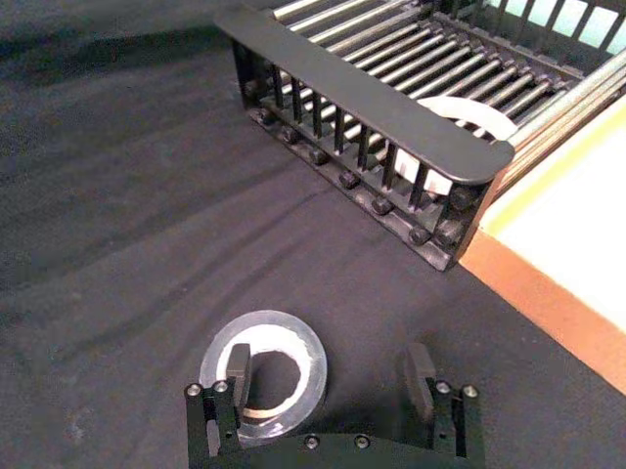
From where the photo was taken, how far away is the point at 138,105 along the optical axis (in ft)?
1.152

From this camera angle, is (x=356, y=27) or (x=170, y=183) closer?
(x=170, y=183)

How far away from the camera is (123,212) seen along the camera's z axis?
0.274m

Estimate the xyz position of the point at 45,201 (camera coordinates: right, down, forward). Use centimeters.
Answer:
(-20.1, -2.9, 28.4)

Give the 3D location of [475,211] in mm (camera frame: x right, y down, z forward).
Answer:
(77, -14, 184)

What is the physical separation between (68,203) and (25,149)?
8.8 cm

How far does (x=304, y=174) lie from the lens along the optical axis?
0.287 meters

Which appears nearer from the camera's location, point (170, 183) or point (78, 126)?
point (170, 183)

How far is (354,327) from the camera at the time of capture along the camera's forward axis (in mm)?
215

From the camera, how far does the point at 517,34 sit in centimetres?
33.5

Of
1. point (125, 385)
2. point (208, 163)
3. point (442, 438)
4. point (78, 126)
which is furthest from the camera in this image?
point (78, 126)

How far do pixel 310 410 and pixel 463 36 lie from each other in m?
0.365

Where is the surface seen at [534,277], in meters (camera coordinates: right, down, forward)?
(0.111, 0.019, 0.194)

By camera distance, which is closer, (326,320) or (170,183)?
(326,320)

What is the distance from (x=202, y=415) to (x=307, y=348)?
58 mm

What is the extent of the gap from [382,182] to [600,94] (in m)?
0.140

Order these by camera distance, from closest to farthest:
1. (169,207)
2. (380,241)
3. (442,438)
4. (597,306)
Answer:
(442,438) → (597,306) → (380,241) → (169,207)

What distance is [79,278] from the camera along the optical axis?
24.2 centimetres

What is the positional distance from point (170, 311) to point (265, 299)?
5.6cm

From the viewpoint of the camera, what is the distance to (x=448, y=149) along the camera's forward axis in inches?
6.63

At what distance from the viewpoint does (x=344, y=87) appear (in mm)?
202

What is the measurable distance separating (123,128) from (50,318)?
177 millimetres

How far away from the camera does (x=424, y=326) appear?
0.697 feet
